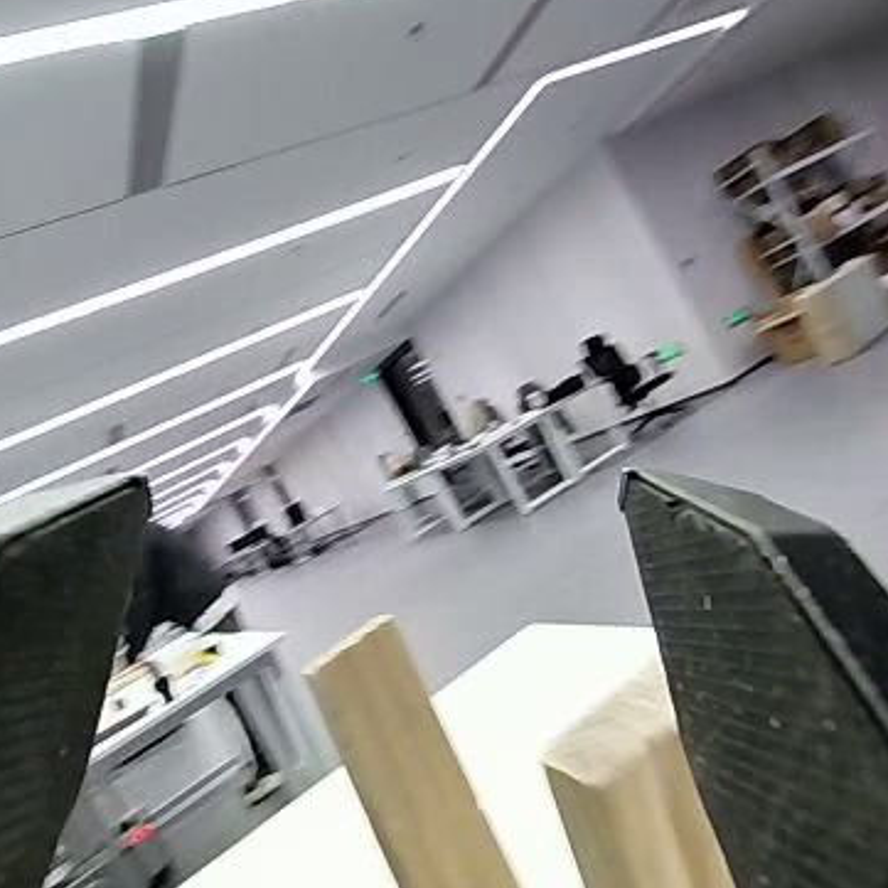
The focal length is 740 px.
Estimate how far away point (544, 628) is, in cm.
91.8
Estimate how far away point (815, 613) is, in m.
0.061
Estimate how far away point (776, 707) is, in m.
0.068
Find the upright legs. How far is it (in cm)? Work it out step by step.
Pixel: (402, 783)
Endpoints: (376, 840), (474, 795)
Span in the image = sqrt((474 - 376)**2 + (840 - 795)**2) = 108 px
True span ~ 3.6 cm
Distance = focal length * true span / span in the image = 740 * 3.6 / 108 = 24.7 cm
